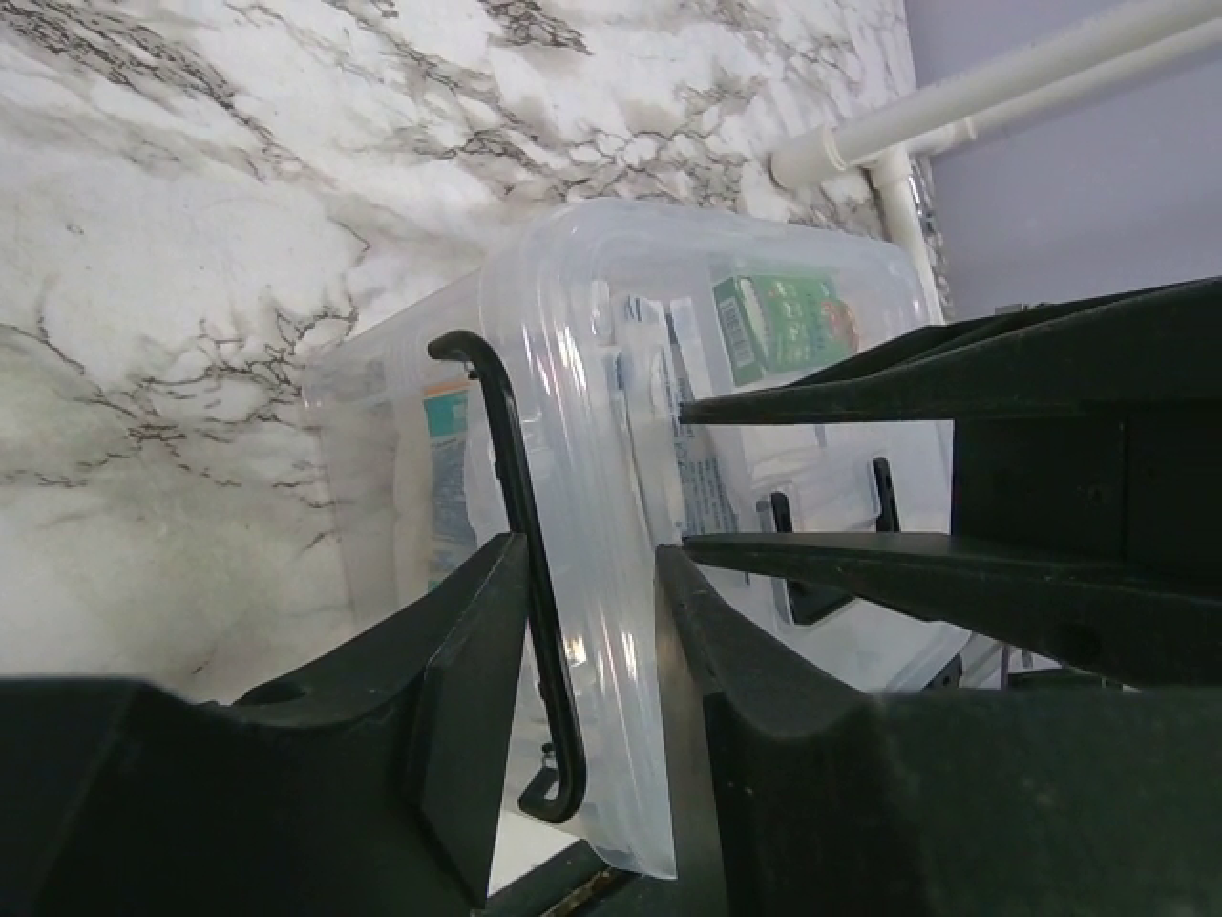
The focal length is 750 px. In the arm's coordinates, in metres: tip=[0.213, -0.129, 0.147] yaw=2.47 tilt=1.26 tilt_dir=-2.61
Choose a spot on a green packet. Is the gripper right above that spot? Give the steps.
Green packet: at (783, 323)
Going straight down, the gripper lands at: (282, 591)
Error right in the image ~ 0.102 m
Error up in the image ~ 0.086 m
Image right, in the arm's axes = (cos(yaw), sin(yaw)) = (cos(2.47), sin(2.47)) = (-0.783, 0.622)
Image up, in the arm's axes = (-sin(yaw), cos(yaw)) = (-0.622, -0.783)
Move = error right * image right + error up * image up = 0.102 * (-0.783, 0.622) + 0.086 * (-0.622, -0.783) = (-0.133, -0.004) m
Goal = tip + move = (0.213, -0.129) + (-0.133, -0.004) = (0.080, -0.133) m
Length of the move = sqrt((-0.133)**2 + (-0.004)**2) = 0.133 m
Lined up (within 0.02 m)? 0.133 >= 0.02, so no
